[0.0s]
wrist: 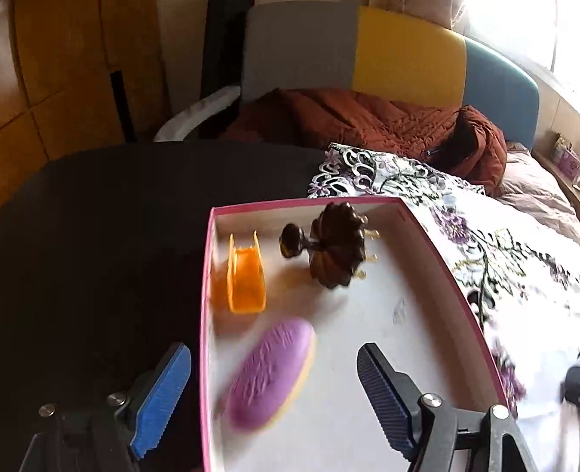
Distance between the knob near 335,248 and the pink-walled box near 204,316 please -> 95 millimeters
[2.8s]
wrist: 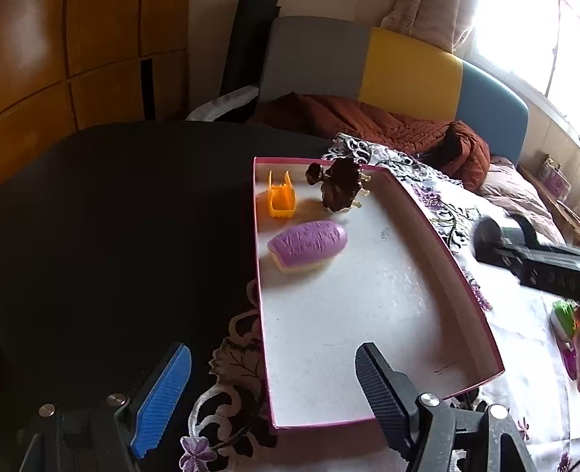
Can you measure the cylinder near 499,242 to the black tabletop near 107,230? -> 361 millimeters
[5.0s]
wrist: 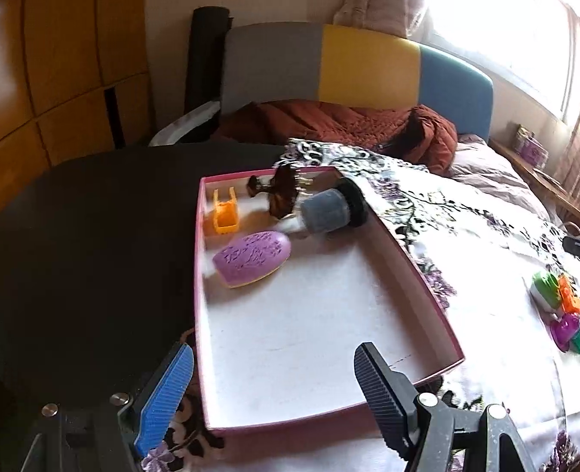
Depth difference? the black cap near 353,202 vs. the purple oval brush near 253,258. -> 45 millimeters
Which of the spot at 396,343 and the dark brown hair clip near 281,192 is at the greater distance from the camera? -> the dark brown hair clip near 281,192
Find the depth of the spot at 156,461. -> 105 millimeters
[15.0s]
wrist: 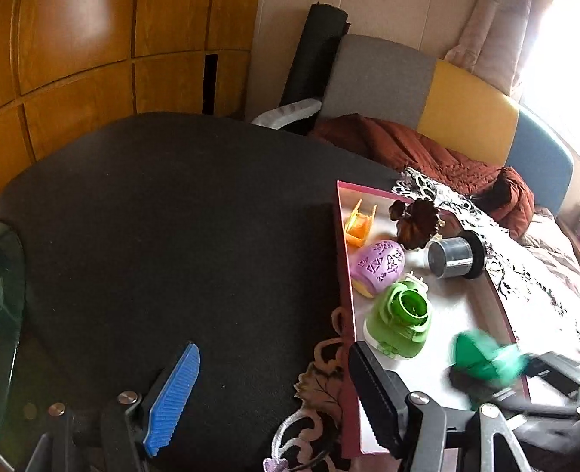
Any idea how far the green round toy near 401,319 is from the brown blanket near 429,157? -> 689 millimeters
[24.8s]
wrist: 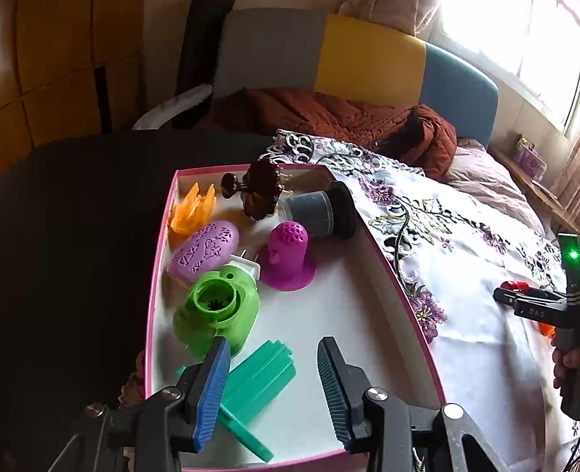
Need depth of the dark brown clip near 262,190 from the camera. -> 244 millimeters
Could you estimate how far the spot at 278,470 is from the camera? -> 109 millimeters
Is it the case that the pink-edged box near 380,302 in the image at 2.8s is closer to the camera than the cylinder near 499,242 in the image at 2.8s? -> no
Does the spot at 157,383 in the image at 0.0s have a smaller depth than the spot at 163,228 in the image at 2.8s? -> yes
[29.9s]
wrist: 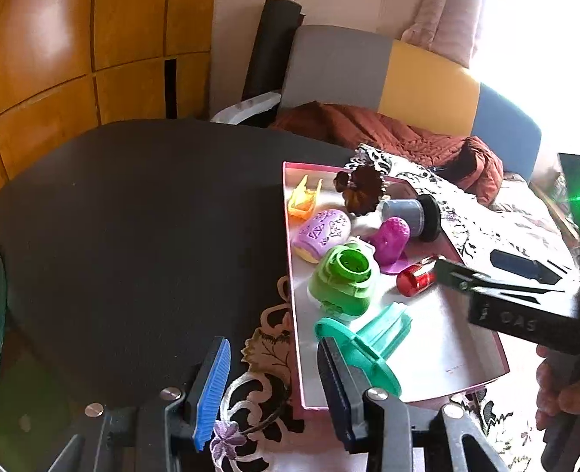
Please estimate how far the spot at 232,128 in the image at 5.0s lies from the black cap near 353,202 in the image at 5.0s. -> 649 millimeters
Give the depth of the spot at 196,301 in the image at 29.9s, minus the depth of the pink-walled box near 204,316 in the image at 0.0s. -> 44 millimeters
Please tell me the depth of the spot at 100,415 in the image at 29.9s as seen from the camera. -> 51 millimeters
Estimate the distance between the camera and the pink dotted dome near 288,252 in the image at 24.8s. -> 203 millimeters
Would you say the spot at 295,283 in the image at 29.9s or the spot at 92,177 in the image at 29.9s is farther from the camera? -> the spot at 92,177 in the image at 29.9s
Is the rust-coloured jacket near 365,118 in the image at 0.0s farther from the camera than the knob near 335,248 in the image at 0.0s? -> yes
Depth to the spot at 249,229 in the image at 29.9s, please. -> 266 millimeters
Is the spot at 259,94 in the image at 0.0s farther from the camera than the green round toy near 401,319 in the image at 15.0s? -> yes
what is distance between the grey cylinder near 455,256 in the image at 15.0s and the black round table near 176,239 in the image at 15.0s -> 281 millimeters
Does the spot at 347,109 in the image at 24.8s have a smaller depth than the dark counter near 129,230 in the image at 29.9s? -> no
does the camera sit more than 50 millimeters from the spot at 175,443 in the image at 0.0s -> yes
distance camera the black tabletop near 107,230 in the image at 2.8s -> 234 millimeters
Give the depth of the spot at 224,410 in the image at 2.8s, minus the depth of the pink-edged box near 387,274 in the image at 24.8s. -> -81 millimeters
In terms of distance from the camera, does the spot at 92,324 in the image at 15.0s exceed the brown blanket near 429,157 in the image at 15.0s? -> no
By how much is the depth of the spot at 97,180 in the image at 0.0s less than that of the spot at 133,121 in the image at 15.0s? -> 192 millimeters
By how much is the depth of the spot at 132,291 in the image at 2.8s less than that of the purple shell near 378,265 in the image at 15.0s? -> 33 millimeters
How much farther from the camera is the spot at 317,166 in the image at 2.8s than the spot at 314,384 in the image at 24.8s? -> 104 millimeters
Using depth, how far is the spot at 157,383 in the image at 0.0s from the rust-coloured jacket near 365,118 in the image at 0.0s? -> 658 millimeters
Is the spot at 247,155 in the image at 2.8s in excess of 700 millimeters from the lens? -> no
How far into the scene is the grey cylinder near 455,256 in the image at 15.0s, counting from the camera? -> 234 millimeters
